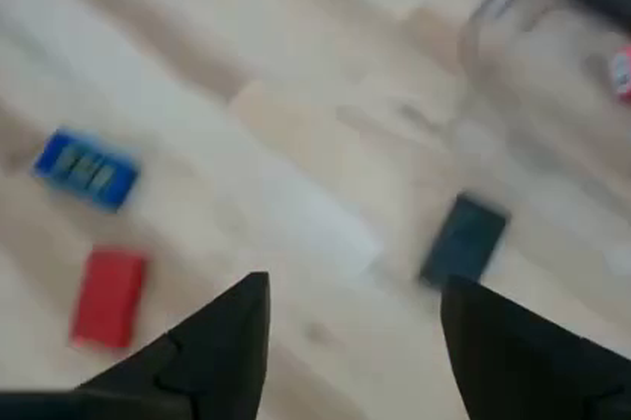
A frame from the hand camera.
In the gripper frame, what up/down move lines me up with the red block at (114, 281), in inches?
4 in down

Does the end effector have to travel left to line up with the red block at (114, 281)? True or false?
true

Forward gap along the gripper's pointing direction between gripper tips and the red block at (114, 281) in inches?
~7 in

